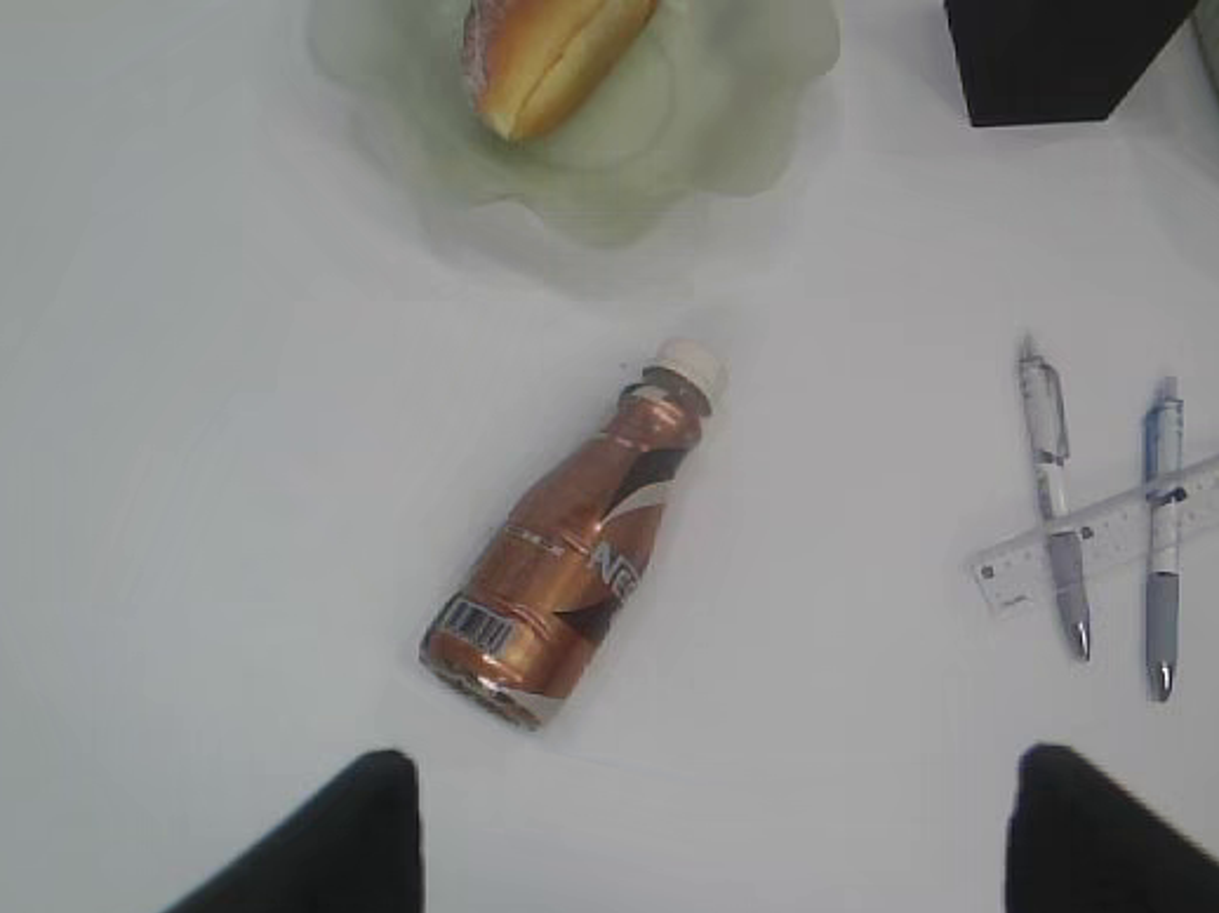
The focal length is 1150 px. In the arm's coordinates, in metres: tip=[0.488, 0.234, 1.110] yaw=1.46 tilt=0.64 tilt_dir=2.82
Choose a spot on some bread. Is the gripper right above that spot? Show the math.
Bread: at (540, 57)
Where the gripper would land: (566, 834)
Offset right in the picture ≈ -0.025 m
Offset up in the picture ≈ 0.306 m
Picture right, in the arm's axes = (cos(yaw), sin(yaw)) = (cos(1.46), sin(1.46)) = (0.111, 0.994)
Picture up, in the arm's axes = (-sin(yaw), cos(yaw)) = (-0.994, 0.111)
Move = offset right · picture right + offset up · picture up = -0.025 · (0.111, 0.994) + 0.306 · (-0.994, 0.111) = (-0.307, 0.009) m
Target = tip + move = (0.488, 0.234) + (-0.307, 0.009) = (0.181, 0.243) m
Length of the move = √((-0.307)² + 0.009²) = 0.307 m
Lined up (within 0.02 m)? 0.307 ≥ 0.02, so no
